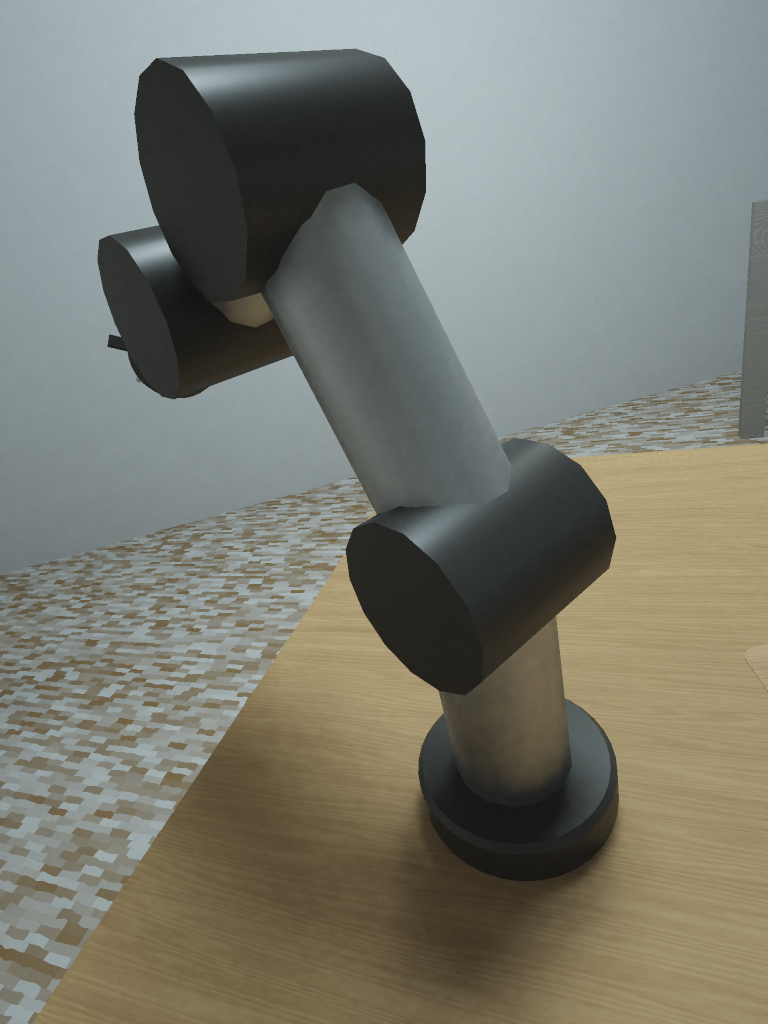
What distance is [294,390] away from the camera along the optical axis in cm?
314.1

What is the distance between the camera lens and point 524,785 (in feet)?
1.172

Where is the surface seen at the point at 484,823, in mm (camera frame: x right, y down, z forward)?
(63, 196, 361)

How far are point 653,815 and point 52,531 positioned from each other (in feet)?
11.527

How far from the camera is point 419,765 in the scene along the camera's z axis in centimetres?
41.3

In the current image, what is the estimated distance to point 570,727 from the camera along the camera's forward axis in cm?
41.0

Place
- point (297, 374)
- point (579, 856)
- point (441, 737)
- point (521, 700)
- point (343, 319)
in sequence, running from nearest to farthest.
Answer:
point (343, 319)
point (521, 700)
point (579, 856)
point (441, 737)
point (297, 374)

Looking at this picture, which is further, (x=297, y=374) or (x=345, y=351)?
(x=297, y=374)

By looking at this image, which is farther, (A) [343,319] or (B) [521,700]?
(B) [521,700]

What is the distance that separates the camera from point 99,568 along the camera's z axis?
3.068 meters

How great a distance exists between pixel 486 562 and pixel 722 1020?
257mm

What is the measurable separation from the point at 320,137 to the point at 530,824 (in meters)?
0.394

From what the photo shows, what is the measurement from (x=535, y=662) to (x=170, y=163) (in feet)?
1.042

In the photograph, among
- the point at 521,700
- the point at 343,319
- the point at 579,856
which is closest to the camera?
the point at 343,319

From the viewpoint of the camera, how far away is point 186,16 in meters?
2.419

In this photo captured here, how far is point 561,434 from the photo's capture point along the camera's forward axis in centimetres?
329.1

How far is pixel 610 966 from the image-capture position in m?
0.311

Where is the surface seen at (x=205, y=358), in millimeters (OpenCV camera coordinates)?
(-112, -96, 359)

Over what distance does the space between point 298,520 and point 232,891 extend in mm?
2687

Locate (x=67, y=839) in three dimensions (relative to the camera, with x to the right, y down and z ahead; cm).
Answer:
(-86.9, 89.9, 157.5)

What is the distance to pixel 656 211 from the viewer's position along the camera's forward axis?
10.108ft

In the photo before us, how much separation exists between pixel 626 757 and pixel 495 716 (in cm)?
15.5

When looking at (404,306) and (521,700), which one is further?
(521,700)
